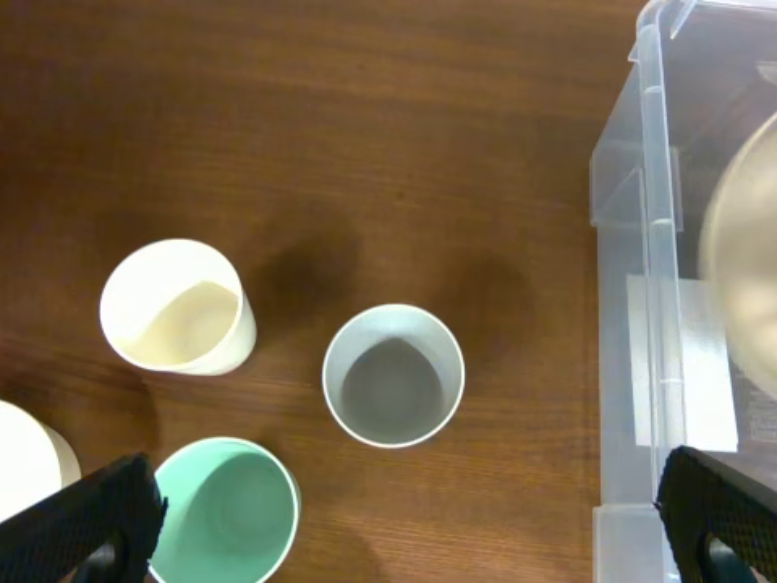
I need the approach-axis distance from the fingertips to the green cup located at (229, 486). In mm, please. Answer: 175
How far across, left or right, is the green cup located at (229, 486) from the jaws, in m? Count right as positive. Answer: -0.120
